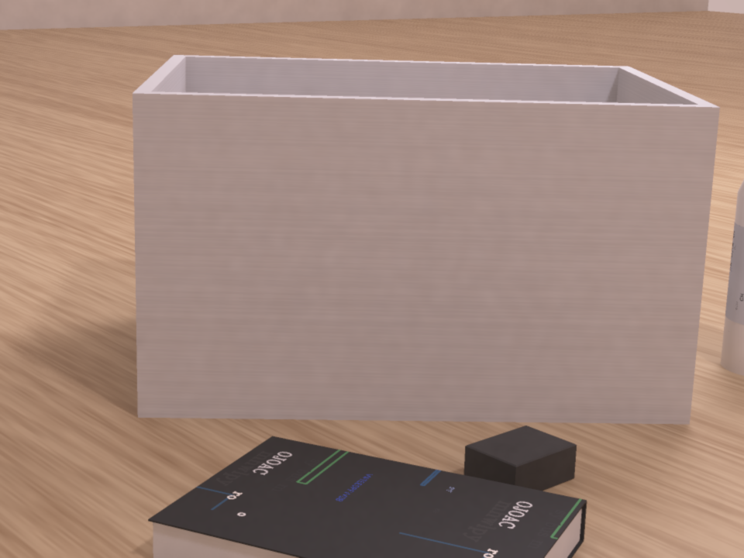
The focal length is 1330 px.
From the camera, how far is the surface at (113, 440)? Answer in a sentence. -> From the viewpoint of this photo, the surface at (113, 440) is 0.865 m away.
Work out how far the block at pixel (522, 459) is from the camera's viewpoint. Answer in a sentence. -> The z-distance from the camera to the block at pixel (522, 459) is 0.793 m.
From the camera, how far is the surface at (657, 249)? Answer in a sentence. -> The camera sees the surface at (657, 249) at a depth of 0.892 m.
What's the range from the camera to the surface at (523, 242)? Answer in a sentence. -> The camera is separated from the surface at (523, 242) by 0.887 m.
Judging from the image, how far is the book at pixel (361, 511) from the block at pixel (522, 459)? Answer in a sentence. -> Measured in 3D, the distance from the book at pixel (361, 511) to the block at pixel (522, 459) is 0.127 m.
